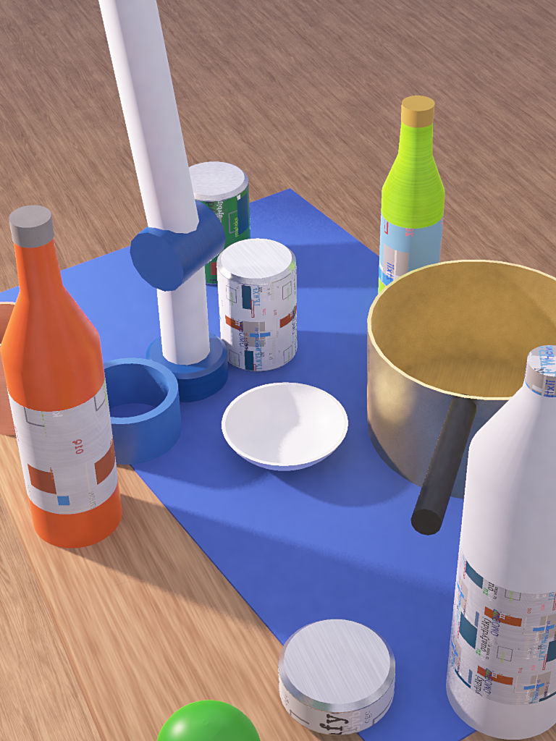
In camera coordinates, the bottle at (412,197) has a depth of 4.1 feet.
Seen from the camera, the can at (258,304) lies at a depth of 4.0 feet.
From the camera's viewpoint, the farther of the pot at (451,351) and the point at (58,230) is the point at (58,230).
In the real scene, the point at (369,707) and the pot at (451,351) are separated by 1.4 feet, point to point.
